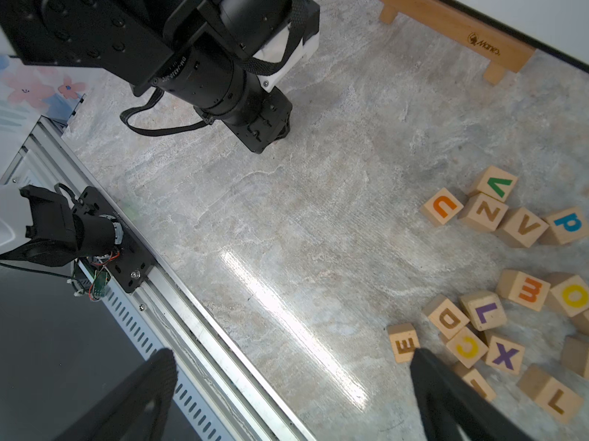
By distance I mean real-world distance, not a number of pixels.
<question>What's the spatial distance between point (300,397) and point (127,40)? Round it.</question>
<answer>38 centimetres</answer>
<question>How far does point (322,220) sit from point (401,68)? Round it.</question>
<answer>22 centimetres</answer>
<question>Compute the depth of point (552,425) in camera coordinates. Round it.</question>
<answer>26 centimetres</answer>
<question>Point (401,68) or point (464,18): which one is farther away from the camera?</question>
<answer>Point (401,68)</answer>
